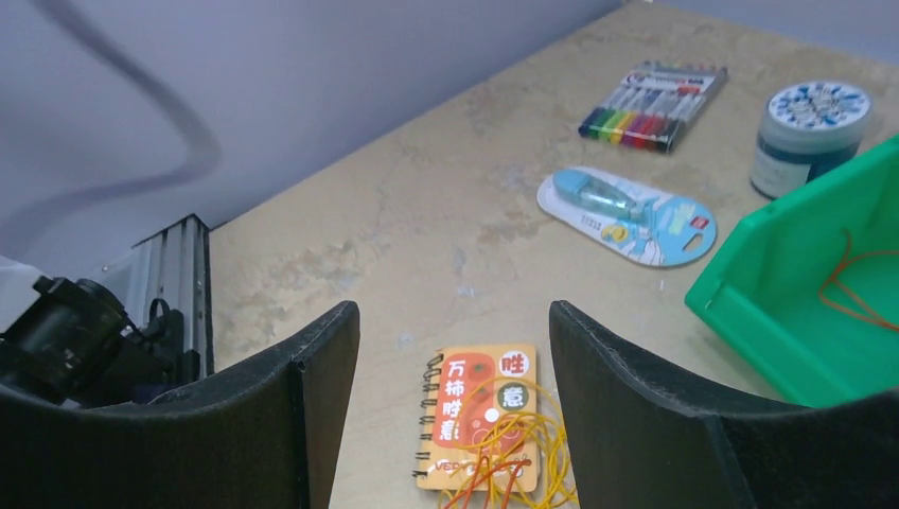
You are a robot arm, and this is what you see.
Please say distance from gripper finger tip until the small jar @ x=815, y=116. I need it in cm. Digits only.
Answer: 32.8
